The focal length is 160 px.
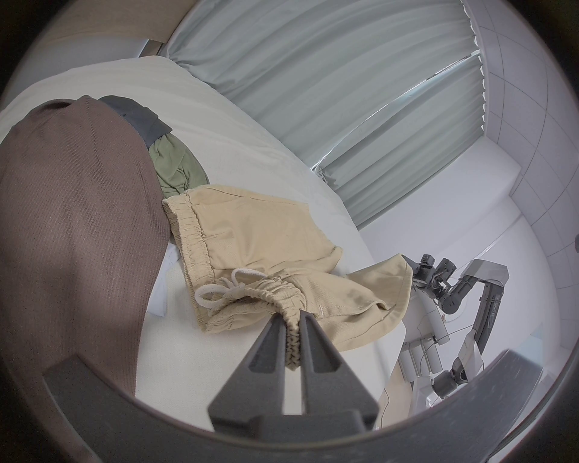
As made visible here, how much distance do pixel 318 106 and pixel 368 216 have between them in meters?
1.58

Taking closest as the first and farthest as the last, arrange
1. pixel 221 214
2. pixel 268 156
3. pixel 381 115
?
1. pixel 221 214
2. pixel 268 156
3. pixel 381 115

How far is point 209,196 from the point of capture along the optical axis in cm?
21.7

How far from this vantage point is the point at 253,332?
177mm

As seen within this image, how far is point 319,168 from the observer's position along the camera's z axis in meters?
1.39

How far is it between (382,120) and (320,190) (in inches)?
33.74

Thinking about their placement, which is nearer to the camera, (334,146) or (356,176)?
(334,146)

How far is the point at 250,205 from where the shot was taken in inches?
12.30

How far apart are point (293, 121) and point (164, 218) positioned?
1174 mm

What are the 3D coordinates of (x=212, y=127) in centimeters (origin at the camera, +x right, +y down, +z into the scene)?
(-23.3, -31.8, 38.9)

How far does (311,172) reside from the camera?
1.29 metres

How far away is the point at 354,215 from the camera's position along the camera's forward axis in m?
1.98

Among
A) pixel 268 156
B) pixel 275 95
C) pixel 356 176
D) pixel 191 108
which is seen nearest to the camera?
pixel 191 108

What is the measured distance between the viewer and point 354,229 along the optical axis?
1.24 metres

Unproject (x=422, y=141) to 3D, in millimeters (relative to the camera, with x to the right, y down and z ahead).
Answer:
(1399, -956, 1183)

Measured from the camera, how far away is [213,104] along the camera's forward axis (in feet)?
1.68

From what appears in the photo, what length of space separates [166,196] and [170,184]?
1.7cm

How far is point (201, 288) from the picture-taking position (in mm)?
140

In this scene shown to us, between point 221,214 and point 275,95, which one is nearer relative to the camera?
point 221,214

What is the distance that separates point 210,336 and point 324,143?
139.7cm

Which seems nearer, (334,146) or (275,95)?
(275,95)

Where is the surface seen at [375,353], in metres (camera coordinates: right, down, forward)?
(0.269, 0.381, 0.374)

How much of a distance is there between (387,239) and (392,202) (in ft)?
1.75
